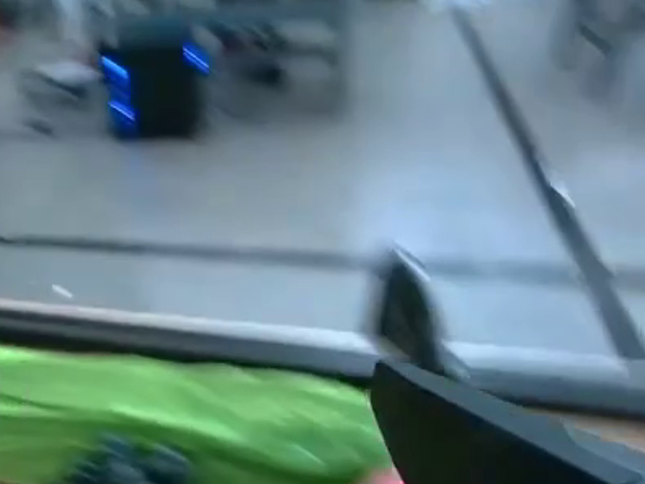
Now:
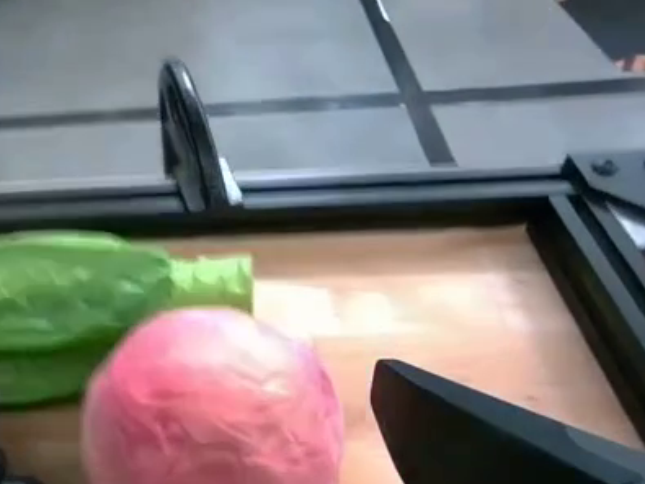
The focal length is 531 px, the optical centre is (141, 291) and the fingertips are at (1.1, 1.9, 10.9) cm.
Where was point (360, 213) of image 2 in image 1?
[575, 406]
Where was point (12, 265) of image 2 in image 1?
[281, 401]
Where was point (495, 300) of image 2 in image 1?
out of view
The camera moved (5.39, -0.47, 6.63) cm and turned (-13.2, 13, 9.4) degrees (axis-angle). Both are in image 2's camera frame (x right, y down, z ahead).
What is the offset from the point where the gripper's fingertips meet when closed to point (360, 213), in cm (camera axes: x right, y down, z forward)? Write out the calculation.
Match in image 1: (575, 406)
Lens distortion: too large to triangulate
Estimated depth ≈ 23.7 cm
Right of the camera = (x - centre x) * depth / focal length = (360 - 141) * 23.7 / 531 = 9.8 cm
Down from the camera = (y - centre y) * depth / focal length = (213 - 291) * 23.7 / 531 = -3.5 cm
Offset = (right, down, depth) - fingertips = (9.8, -3.5, 23.7) - (1.1, 1.9, 10.9) = (8.7, -5.4, 12.8) cm
Would the fingertips close on that exact spot? no
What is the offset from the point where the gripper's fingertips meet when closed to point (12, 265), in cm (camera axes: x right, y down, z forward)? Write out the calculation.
Match in image 1: (281, 401)
Lens distortion: small
Corrected for the turn = (281, 401) rotated by (13.2, -13, -9.4) degrees = (162, 262)
Shift in x = 162 - 12 = 150 px
Pixels from centre = 162 - 141 = 21 px
Depth = (focal length * move right - pixels from centre * move ahead) / shift = (531 * 5.39 - 21 * 6.63) / 150 = (2862.09 - 139.23) / 150 = 2722.86 / 150 = 18.2 cm
Right of the camera = (x - centre x) * depth / focal length = (12 - 141) * 18.2 / 531 = -4.4 cm
Down from the camera = (y - centre y) * depth / focal length = (265 - 291) * 18.2 / 531 = -0.9 cm
Offset = (right, down, depth) - fingertips = (-4.4, -0.9, 18.2) - (1.1, 1.9, 10.9) = (-5.5, -2.8, 7.3) cm
Would the fingertips close on that exact spot? no
